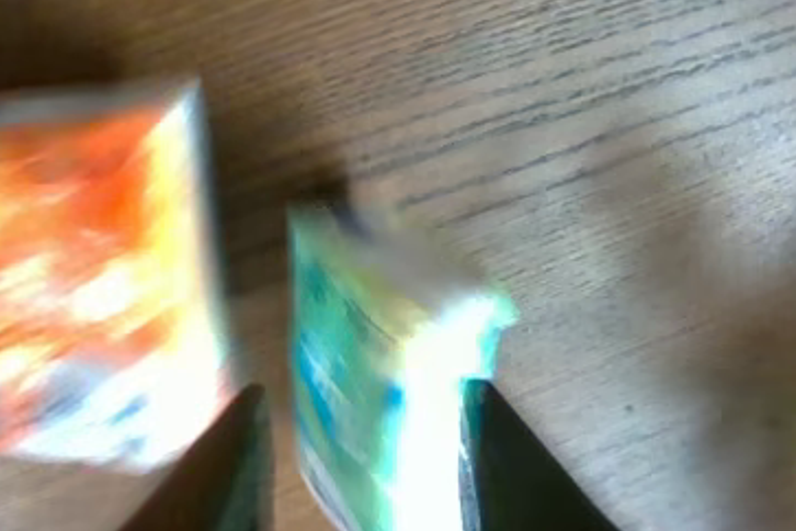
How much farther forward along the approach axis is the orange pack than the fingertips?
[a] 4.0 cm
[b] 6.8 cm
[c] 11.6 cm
[a]
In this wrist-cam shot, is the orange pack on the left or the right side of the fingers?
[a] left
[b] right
[a]
